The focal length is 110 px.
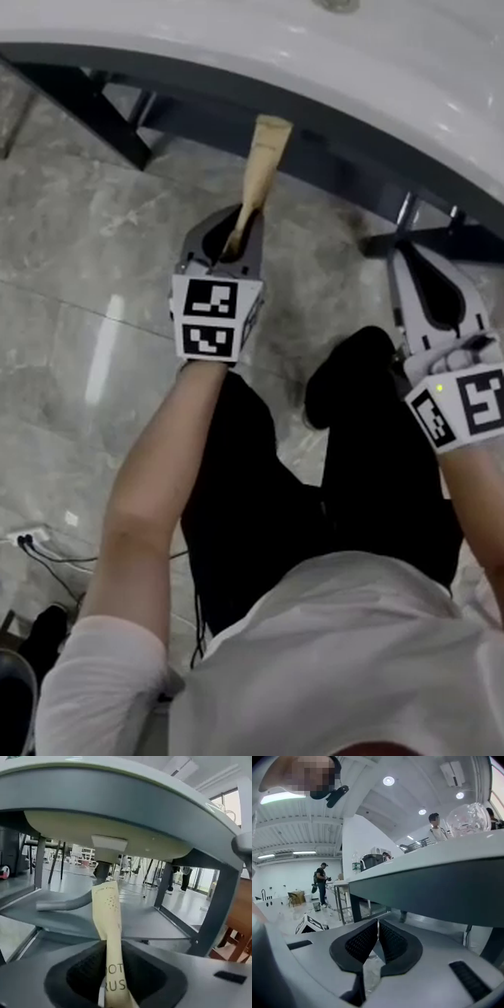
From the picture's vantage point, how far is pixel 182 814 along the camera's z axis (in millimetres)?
163

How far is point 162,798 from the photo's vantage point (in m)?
0.150

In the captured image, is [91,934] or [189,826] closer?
[189,826]

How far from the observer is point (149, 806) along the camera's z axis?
0.149 m

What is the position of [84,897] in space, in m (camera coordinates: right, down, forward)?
(-0.128, 0.048, 0.314)

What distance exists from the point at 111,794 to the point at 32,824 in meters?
0.213

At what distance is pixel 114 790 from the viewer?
13.3cm

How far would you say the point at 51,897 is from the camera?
0.380 m

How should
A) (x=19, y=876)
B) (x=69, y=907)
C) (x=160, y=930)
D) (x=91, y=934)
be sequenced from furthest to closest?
(x=19, y=876) → (x=160, y=930) → (x=69, y=907) → (x=91, y=934)

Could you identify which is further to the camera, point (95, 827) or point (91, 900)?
point (91, 900)

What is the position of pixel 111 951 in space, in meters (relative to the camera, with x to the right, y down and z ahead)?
(-0.012, 0.065, 0.090)

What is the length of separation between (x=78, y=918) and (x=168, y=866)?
488 mm

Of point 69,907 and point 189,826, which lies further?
point 69,907

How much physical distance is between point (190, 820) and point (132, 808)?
10.5 centimetres

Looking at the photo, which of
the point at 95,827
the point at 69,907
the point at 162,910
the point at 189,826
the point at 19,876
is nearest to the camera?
the point at 189,826

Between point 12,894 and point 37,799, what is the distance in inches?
13.12

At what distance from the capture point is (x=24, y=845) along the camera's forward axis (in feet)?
3.013

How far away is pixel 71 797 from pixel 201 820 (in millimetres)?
221

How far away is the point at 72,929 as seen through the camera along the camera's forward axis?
23.7 cm

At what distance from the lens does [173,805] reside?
15.6 centimetres

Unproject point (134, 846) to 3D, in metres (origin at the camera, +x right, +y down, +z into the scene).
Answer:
(0.022, -0.087, 0.265)

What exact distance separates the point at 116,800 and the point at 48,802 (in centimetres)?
9.7

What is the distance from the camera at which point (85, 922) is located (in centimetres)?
28.2
